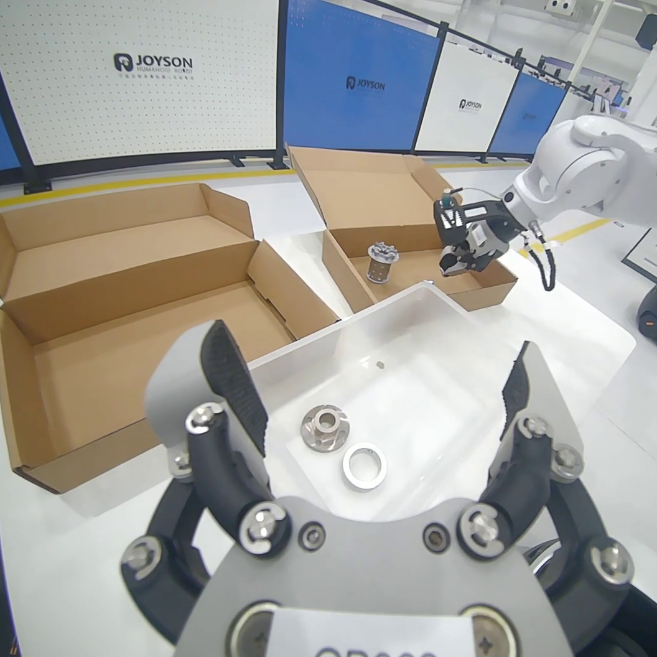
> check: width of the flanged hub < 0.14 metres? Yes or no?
yes
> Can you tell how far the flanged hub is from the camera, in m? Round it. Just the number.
0.36
